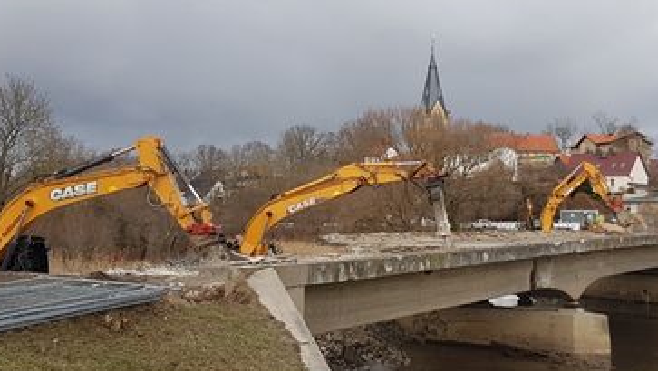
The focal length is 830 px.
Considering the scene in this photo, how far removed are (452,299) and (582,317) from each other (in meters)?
6.27

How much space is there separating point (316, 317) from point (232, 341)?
769cm

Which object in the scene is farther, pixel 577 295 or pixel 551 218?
pixel 551 218

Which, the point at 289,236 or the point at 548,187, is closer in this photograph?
the point at 289,236

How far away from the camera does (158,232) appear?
38.0 m

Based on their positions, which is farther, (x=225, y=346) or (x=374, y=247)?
(x=374, y=247)

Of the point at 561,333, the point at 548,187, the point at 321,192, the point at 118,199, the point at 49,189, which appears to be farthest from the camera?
the point at 548,187

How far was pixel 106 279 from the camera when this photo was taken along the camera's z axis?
585 inches

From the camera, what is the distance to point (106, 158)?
713 inches

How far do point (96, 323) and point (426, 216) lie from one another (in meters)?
40.9

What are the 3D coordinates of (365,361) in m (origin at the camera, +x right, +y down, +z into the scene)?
(1.22, 5.83, 27.77)

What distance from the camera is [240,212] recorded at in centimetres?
4831

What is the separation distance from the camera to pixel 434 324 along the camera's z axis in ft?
102

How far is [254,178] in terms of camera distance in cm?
5890

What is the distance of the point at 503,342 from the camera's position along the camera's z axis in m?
29.5

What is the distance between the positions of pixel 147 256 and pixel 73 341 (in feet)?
87.5

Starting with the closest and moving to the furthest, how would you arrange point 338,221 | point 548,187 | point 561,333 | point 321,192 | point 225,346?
point 225,346 → point 321,192 → point 561,333 → point 338,221 → point 548,187

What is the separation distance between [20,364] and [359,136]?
45.7m

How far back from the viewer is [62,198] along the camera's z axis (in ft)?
58.8

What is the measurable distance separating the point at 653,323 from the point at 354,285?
23.6m

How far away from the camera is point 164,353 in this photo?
33.4 feet

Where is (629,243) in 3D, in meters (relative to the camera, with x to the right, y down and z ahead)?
(13.57, 2.64, 36.44)

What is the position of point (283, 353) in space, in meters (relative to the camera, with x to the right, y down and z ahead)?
(-0.60, 2.32, 11.66)
